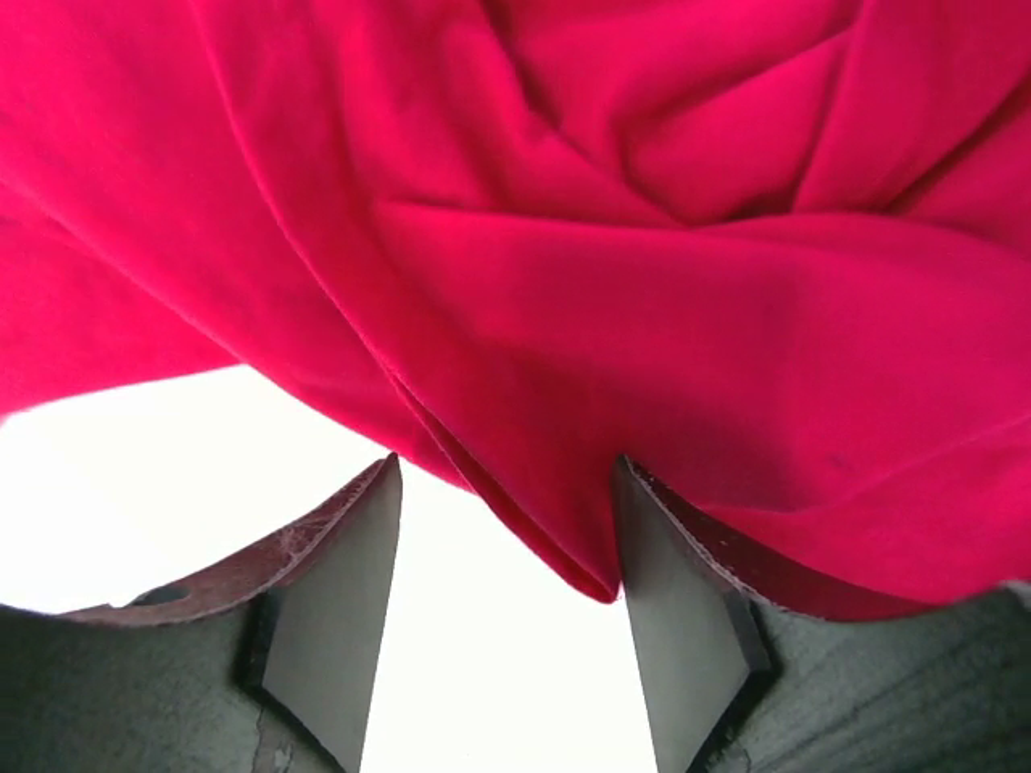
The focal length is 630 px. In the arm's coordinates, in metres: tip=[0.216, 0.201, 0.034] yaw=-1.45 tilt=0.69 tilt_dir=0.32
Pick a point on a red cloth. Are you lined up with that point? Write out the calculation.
Red cloth: at (711, 240)
Spot straight below the gripper: (504, 475)
Error right in the picture: about 0.045 m
Error up in the picture: about 0.053 m
Picture right, in the arm's axes = (cos(yaw), sin(yaw)) = (cos(-1.45), sin(-1.45)) = (0.121, -0.993)
Picture up, in the arm's axes = (-sin(yaw), cos(yaw)) = (0.993, 0.121)
Move = error right * picture right + error up * picture up = 0.045 * (0.121, -0.993) + 0.053 * (0.993, 0.121) = (0.058, -0.038) m
New position = tip + move = (0.216, 0.201) + (0.058, -0.038) = (0.274, 0.163) m
Distance to move = sqrt(0.058^2 + (-0.038)^2) = 0.069 m
Lined up (within 0.02 m)? 0.069 >= 0.02, so no
